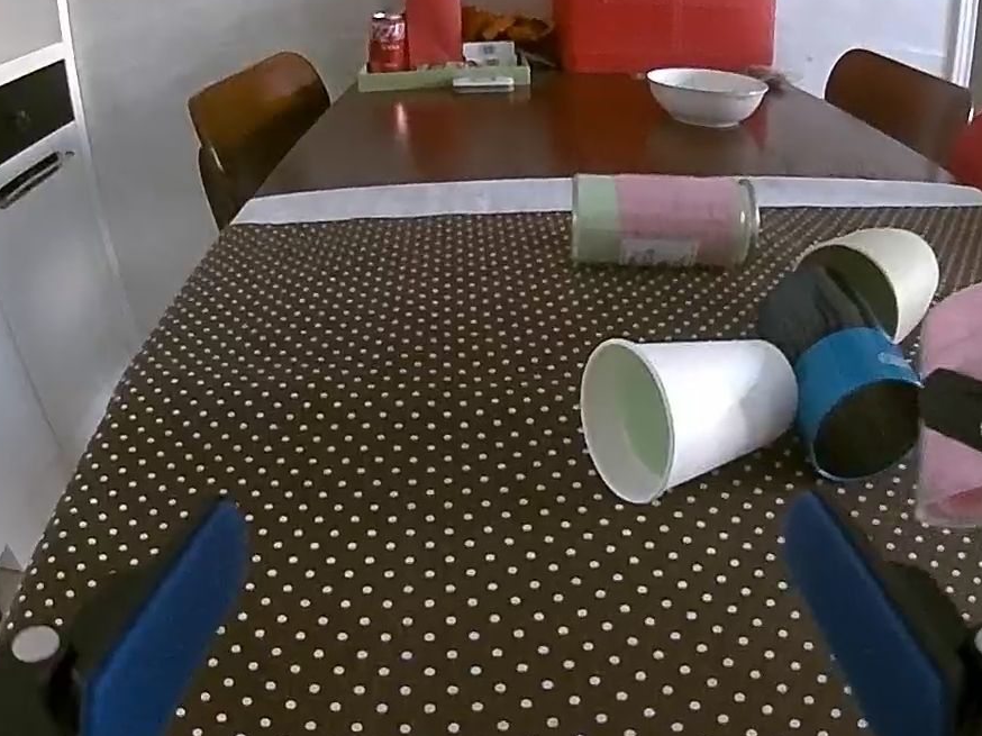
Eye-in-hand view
Input: To reach the red cola can @ (387, 39) in this image, which way should the white paper cup @ (682, 415) go vertically?
Output: Up
Input: Does the red cola can @ (387, 39) have to move farther from or closer to the camera to get to the blue cup @ (856, 403)?
Output: Closer
Input: Please say whether the white paper cup @ (682, 415) is too wide for gripper fingers that open to 12 cm.
Output: No
Input: Imagine the robot picked up the white bowl @ (707, 94) and placed it at the blue cup @ (856, 403). Would it have moved the object closer to the camera or farther from the camera?
Output: Closer
Input: Is the white paper cup @ (682, 415) at a smaller or larger distance from the camera than the white bowl @ (707, 94)? Say closer or farther.
Output: Closer
Input: Look at the cream cup @ (873, 278). Is the white bowl @ (707, 94) closer to the camera than that, or farther?
Output: Farther
